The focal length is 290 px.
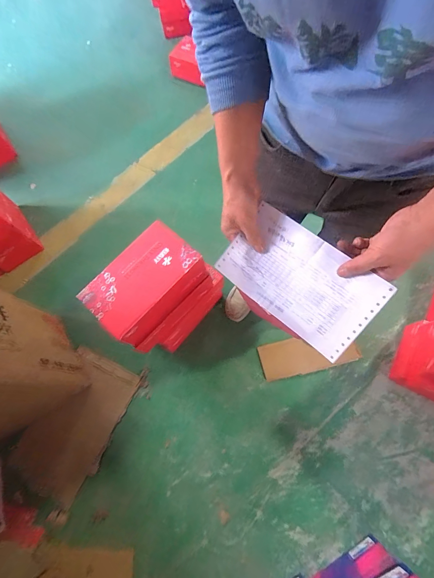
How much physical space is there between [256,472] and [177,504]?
1.000 ft

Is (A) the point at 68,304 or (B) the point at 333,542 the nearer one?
(B) the point at 333,542

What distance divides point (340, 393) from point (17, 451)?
4.152ft

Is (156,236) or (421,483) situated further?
(421,483)

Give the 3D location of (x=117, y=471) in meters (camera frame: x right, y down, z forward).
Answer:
(-0.370, 0.680, 1.083)

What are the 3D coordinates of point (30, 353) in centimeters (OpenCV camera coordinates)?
(-55.5, 19.2, 86.5)

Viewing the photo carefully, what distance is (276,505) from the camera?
3.341ft

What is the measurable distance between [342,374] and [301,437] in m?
0.29

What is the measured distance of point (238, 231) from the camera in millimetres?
478

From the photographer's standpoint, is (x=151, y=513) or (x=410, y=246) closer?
(x=410, y=246)

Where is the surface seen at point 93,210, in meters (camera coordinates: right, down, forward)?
(-0.606, -0.382, 1.425)

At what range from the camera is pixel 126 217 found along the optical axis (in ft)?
4.80

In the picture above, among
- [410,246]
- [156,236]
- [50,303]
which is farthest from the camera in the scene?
[50,303]

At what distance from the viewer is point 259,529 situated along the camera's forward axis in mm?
1004

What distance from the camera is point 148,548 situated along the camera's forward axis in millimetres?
1007

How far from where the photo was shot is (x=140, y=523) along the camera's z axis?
1027 millimetres

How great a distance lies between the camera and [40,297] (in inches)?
51.27

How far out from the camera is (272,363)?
116.9cm

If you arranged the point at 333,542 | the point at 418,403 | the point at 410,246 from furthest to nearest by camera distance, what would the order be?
the point at 418,403 > the point at 333,542 > the point at 410,246

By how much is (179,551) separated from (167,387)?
1.769ft

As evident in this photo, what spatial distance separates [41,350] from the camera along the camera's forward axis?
3.054ft

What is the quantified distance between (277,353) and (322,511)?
559 mm

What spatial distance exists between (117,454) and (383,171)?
121.3 centimetres
